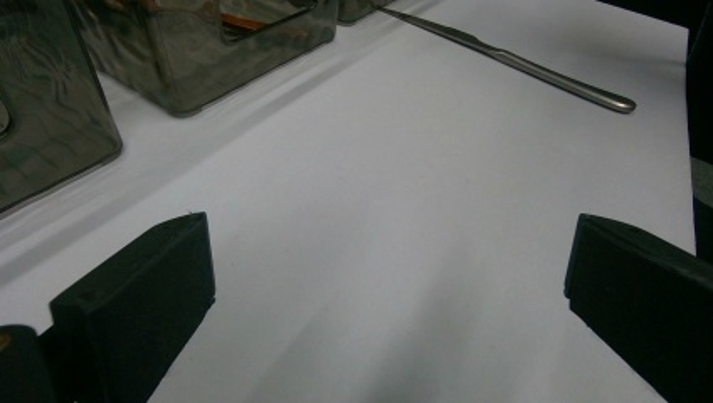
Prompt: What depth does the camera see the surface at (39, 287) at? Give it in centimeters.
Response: ~13.3 centimetres

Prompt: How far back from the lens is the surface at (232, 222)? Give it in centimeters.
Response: ~16.3 centimetres

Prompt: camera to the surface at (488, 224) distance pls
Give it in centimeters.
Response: ~18.2 centimetres

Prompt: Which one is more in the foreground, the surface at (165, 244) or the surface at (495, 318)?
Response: The surface at (165, 244)

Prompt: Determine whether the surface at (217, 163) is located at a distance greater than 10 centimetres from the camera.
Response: Yes

